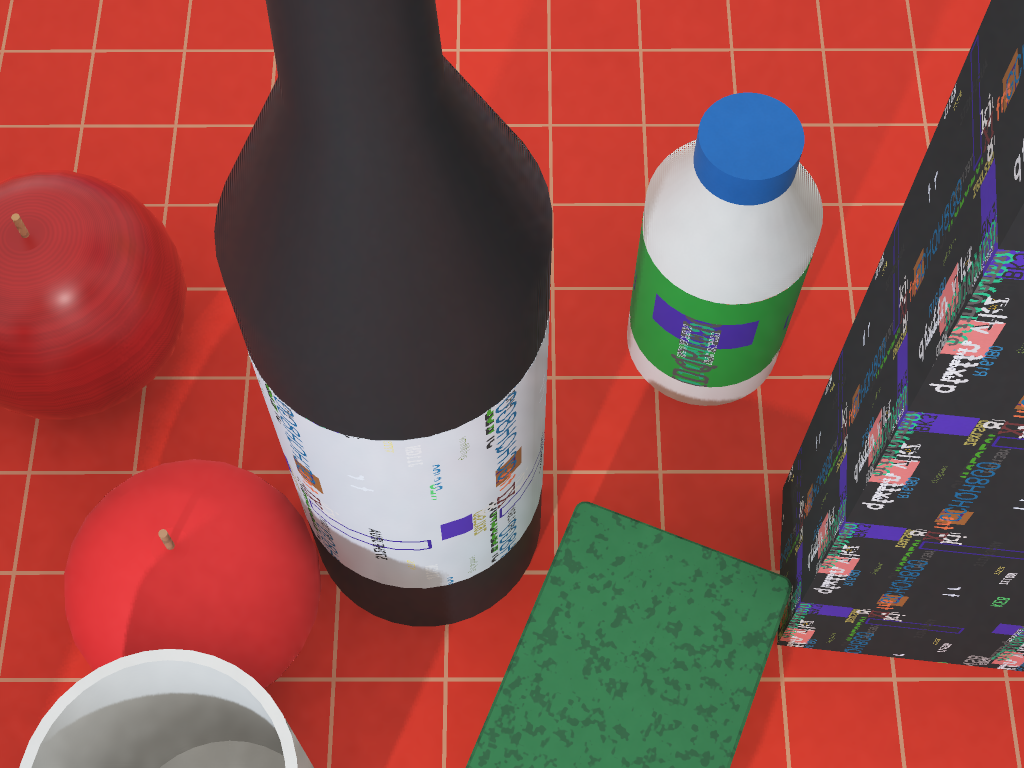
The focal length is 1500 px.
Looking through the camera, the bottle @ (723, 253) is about 440 mm away.
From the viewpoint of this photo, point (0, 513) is 505 mm away.
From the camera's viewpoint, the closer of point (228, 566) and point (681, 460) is point (228, 566).
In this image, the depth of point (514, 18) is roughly 596 mm.
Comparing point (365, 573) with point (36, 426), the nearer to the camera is point (365, 573).
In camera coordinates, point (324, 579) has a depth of 494 mm.
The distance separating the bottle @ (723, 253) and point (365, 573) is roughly 143 mm.
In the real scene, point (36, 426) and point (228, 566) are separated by 131 mm, point to point.
